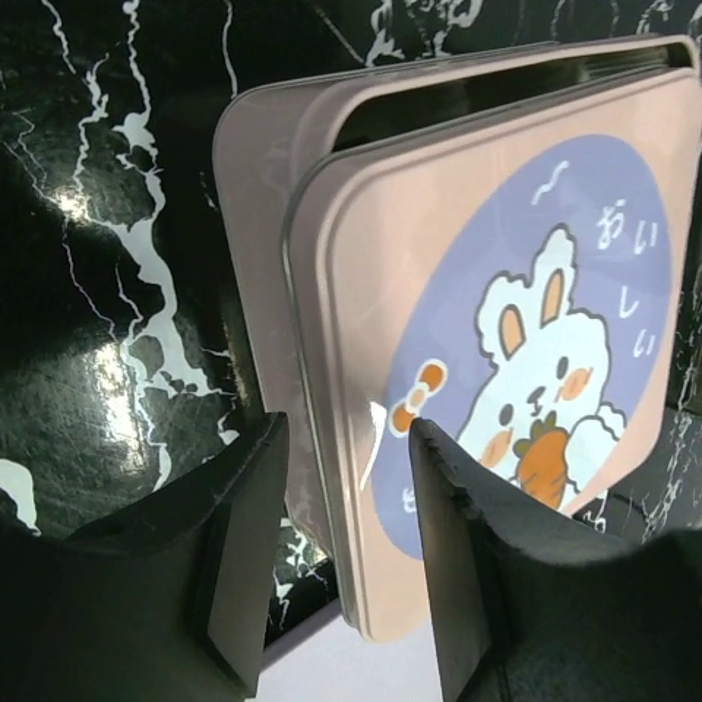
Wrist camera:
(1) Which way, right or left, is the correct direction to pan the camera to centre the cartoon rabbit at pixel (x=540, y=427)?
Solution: right
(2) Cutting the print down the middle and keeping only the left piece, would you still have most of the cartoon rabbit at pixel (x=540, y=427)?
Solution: no
